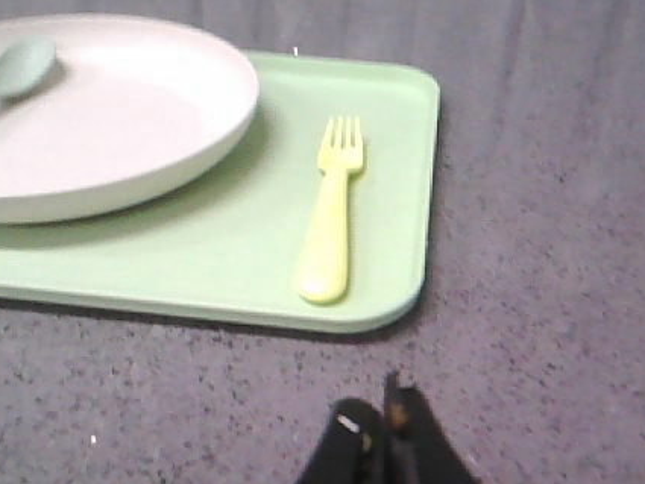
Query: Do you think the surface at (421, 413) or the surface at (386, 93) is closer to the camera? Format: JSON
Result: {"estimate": "surface at (421, 413)"}
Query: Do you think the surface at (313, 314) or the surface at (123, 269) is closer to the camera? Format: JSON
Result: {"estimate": "surface at (313, 314)"}
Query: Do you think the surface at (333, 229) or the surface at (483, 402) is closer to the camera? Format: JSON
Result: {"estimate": "surface at (483, 402)"}
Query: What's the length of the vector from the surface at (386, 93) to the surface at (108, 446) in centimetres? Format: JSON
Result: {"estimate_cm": 31.7}
